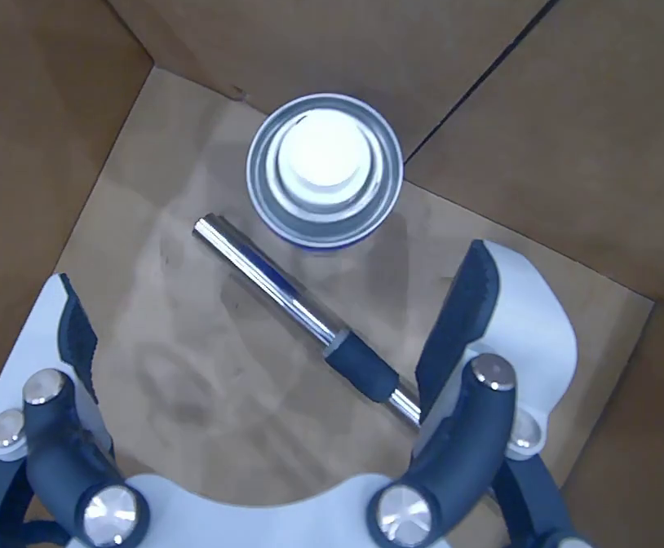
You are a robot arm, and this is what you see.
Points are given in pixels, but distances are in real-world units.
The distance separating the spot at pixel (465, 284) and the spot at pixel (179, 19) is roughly 5.3in.
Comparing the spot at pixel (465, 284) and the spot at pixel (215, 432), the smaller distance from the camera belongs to the spot at pixel (465, 284).
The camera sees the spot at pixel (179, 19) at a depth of 5.2in.
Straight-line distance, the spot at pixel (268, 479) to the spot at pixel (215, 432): 1.4in.
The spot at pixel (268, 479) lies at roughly 8.1in from the camera.
